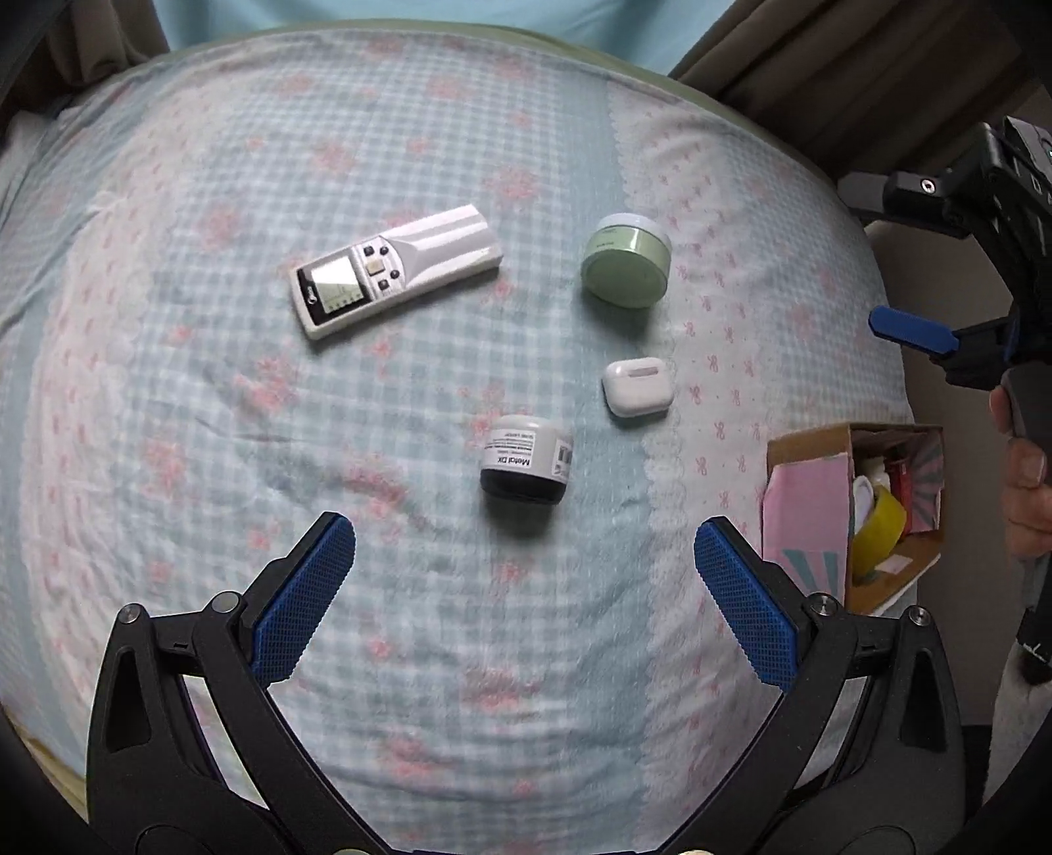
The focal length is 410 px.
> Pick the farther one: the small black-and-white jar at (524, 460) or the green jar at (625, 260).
green jar
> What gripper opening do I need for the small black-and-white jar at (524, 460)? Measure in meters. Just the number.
0.053
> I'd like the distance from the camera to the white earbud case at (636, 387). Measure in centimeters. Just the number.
29.7
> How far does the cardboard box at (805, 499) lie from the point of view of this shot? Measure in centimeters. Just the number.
27.9
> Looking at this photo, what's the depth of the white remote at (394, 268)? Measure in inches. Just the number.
10.4
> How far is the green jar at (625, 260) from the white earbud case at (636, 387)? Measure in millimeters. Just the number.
95
